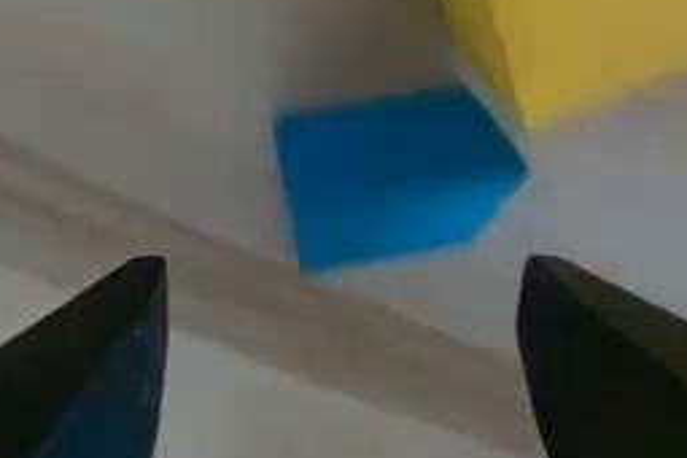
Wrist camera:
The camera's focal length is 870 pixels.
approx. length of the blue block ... 36 millimetres.
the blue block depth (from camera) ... 131 millimetres.
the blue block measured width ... 25 millimetres.
